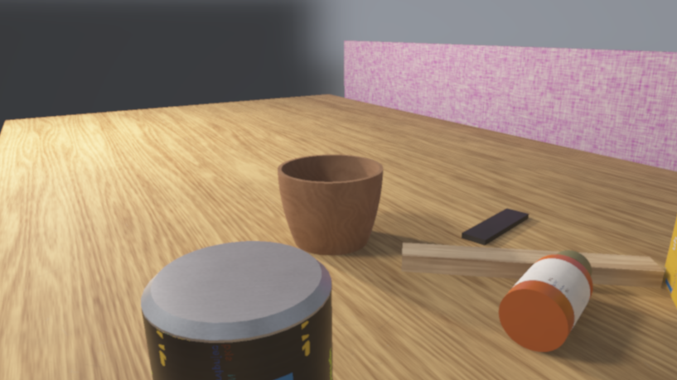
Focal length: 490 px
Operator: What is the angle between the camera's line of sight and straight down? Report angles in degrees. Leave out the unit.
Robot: 72
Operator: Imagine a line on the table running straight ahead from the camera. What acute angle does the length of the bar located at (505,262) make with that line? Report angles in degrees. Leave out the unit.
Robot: 81
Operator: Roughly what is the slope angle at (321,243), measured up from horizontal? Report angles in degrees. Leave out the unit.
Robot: 74
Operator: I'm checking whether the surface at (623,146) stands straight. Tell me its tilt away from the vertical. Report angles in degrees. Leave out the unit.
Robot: 0
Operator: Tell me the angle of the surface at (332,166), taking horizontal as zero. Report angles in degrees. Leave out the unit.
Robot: 86
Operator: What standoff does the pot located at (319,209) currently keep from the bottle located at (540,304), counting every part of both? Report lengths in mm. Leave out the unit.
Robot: 147
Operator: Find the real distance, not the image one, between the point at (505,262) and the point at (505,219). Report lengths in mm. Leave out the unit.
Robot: 124
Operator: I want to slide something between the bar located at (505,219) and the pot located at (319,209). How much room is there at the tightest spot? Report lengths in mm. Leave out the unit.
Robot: 90
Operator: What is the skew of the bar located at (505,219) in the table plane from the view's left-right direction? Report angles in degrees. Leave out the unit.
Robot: 46
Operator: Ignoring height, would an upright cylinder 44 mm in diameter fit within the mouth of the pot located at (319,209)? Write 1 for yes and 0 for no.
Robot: 1
